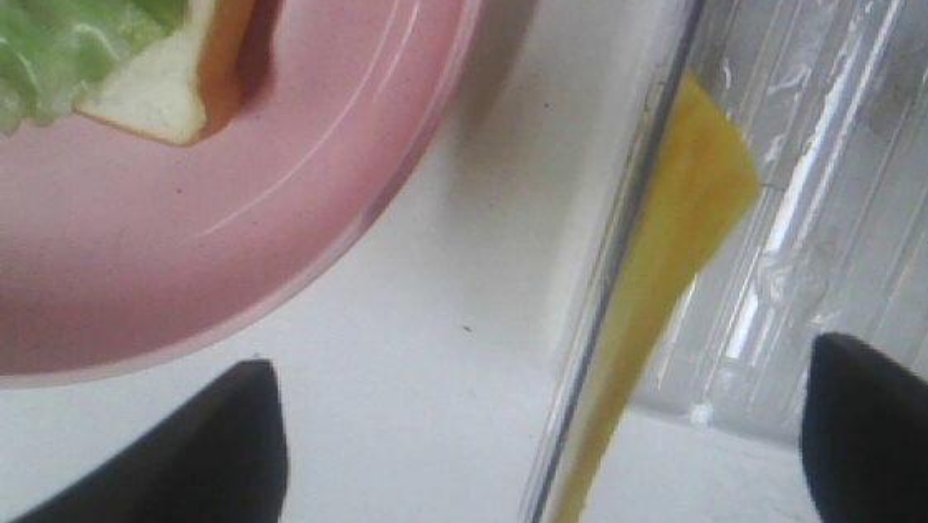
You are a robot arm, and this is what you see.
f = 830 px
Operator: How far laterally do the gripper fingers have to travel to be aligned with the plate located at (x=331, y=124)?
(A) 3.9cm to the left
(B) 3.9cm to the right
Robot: A
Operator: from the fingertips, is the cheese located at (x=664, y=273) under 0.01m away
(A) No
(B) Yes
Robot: A
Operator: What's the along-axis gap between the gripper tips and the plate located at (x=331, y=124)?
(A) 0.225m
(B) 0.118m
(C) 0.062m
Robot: C
